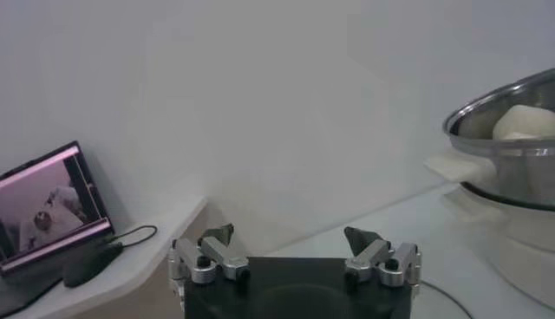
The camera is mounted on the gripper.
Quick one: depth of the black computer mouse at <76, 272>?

0.473 meters

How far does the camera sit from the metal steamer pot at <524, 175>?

0.278 meters

